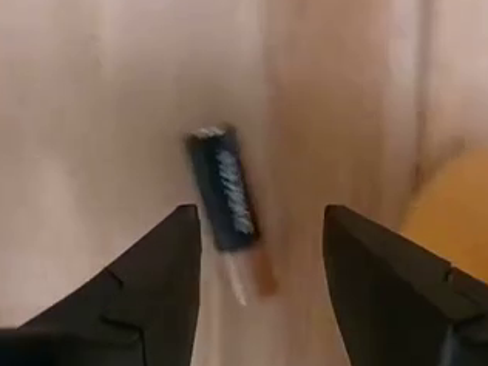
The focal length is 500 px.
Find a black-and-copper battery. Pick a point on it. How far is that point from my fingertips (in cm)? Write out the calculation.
Where the fingertips would meet: at (271, 224), depth ≈ 10.9 cm
Black-and-copper battery: at (210, 144), depth ≈ 13.5 cm
Ahead = object depth - fingertip depth = 13.5 - 10.9 = 2.6 cm
Right of the fingertips ≈ -1.4 cm
Down from the fingertips ≈ -1.7 cm
Straight-line distance = √(ahead² + right² + down²) = √(2.6² + (-1.4)² + (-1.7)²) = 3.4 cm
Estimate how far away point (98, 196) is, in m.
0.138
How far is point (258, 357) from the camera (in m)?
0.152
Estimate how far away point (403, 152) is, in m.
0.145
